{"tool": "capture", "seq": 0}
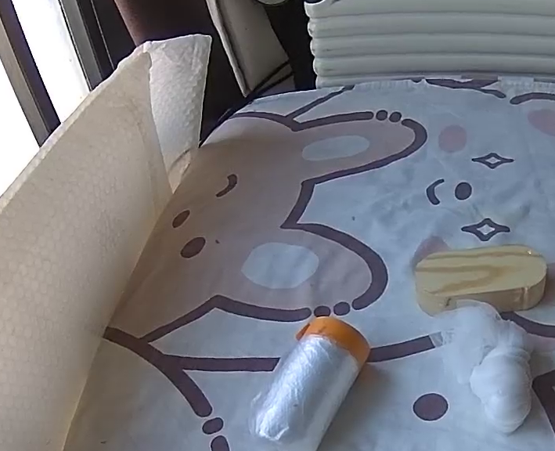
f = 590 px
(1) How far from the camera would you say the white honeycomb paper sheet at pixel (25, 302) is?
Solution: about 37.5 centimeters
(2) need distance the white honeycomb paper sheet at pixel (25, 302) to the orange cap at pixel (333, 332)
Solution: about 21.1 centimeters
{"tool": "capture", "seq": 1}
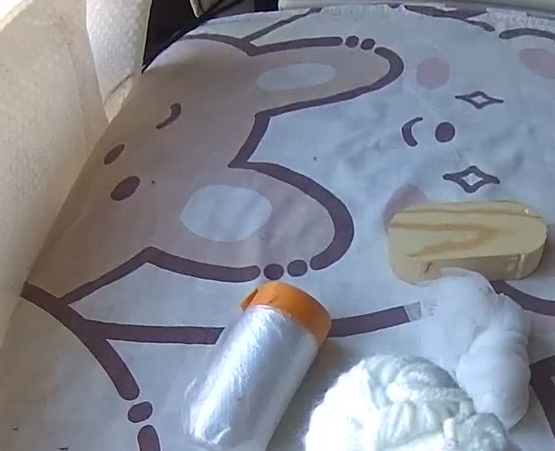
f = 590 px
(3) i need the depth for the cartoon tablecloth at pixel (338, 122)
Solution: about 44.7 centimeters
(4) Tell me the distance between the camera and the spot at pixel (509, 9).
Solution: about 54.0 centimeters
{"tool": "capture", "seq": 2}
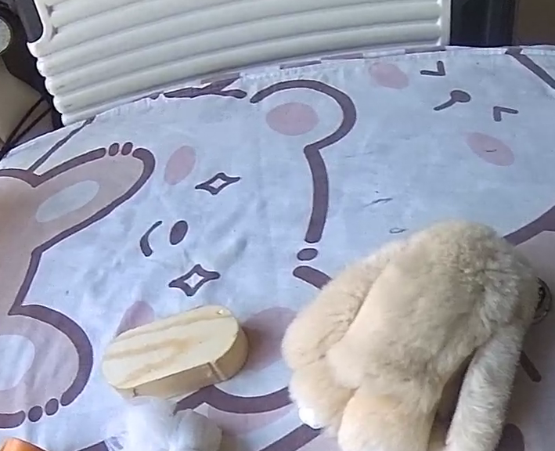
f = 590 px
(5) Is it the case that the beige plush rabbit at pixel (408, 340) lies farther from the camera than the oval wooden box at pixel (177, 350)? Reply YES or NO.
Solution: NO
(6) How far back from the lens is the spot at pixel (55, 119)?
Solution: about 66.8 centimeters
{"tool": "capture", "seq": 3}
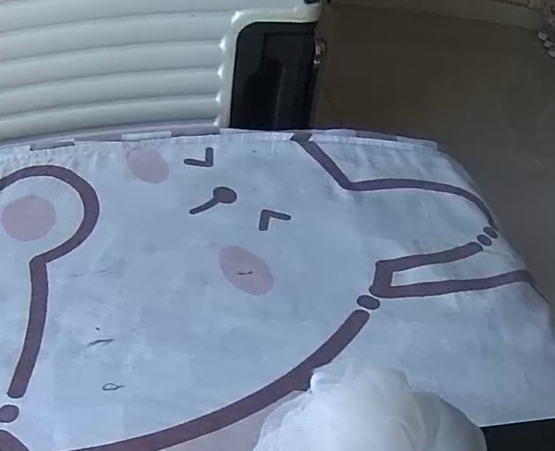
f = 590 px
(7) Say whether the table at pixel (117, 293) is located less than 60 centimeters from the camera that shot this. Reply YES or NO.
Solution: YES
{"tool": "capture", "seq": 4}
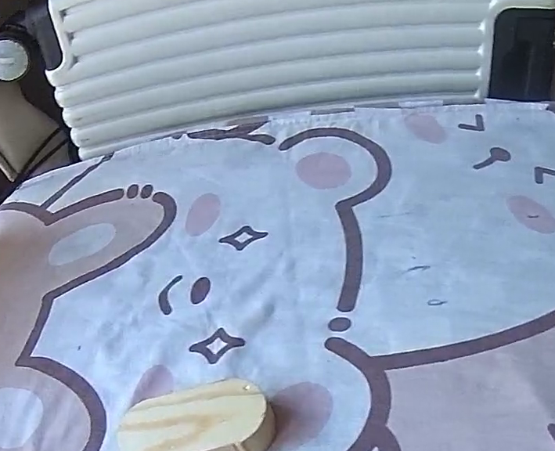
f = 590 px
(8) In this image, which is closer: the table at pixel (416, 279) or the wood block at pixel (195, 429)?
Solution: the wood block
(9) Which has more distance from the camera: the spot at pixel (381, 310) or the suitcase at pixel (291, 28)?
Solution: the suitcase at pixel (291, 28)
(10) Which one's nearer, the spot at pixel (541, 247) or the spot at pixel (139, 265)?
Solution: the spot at pixel (541, 247)
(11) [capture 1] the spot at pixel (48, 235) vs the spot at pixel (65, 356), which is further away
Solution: the spot at pixel (48, 235)
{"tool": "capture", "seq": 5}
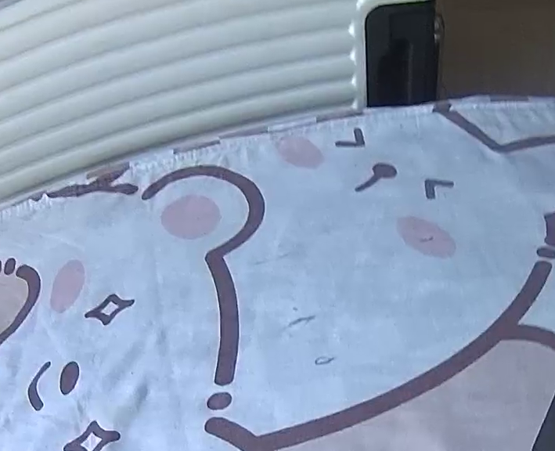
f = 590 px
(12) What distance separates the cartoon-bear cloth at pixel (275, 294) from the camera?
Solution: about 37.6 centimeters
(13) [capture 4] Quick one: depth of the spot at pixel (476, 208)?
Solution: about 43.5 centimeters
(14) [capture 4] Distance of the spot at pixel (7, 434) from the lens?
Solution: about 37.2 centimeters
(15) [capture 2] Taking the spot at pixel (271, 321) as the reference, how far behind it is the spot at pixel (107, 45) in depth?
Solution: about 18.8 centimeters
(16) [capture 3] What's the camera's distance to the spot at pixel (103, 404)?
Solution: about 30.5 centimeters
